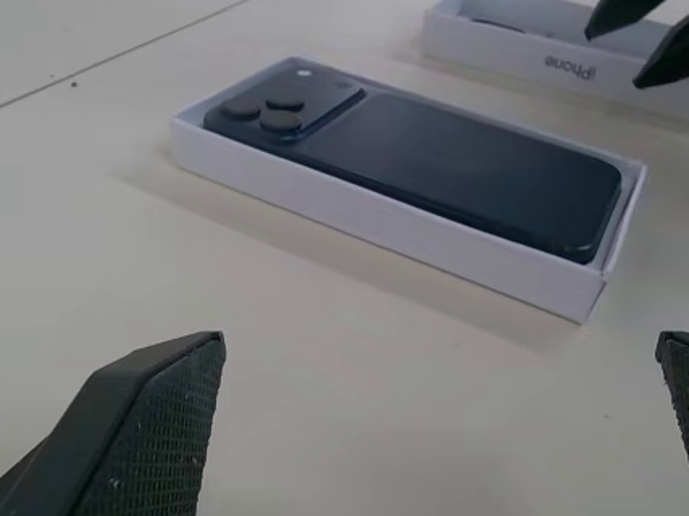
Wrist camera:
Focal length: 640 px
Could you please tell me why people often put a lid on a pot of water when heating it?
A lid traps heat and steam, so the water comes to a boil faster.
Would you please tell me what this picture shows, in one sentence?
A gripper with black fingers is over a pale tabletop holding an open white box with a dark blue smartphone inside, and part of another white box is at the upper right.
Length of the straight line joining the white box at (354, 207) and pixel (252, 45)? I need it in centimeters. Tell me briefly.
~18.1 cm
Which is closer to the camera if you compare pixel (247, 42) and pixel (313, 213)? Answer in a sentence.
Pixel (313, 213) is closer.
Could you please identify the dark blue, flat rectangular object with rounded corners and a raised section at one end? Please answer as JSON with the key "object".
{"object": "smartphone"}
Which is further off, pixel (252, 45) or the white box at (354, 207)? Answer in a sentence.
Pixel (252, 45) is farther.
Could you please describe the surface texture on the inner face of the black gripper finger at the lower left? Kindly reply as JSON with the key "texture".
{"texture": "a fine grid of small raised bumps"}
i need the depth for pixel (439, 350)
I need it in centimeters. Tell me briefly.
Around 18.6 cm.
